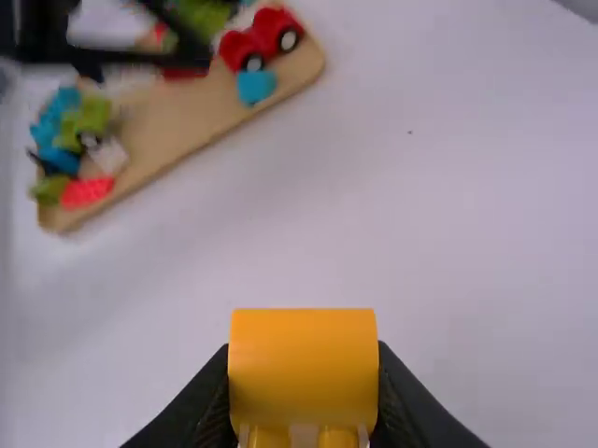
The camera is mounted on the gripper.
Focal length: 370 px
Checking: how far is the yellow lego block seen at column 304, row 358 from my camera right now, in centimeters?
7.7 centimeters or so.
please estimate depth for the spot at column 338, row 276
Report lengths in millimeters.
It's about 287 millimeters away.
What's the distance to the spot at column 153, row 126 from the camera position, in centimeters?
Depth: 44.5 centimeters.
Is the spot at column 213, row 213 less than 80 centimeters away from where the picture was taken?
yep
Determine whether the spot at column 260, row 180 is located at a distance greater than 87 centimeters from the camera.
nope
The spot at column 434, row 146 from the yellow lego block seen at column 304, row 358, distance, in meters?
I'd say 0.277 meters.
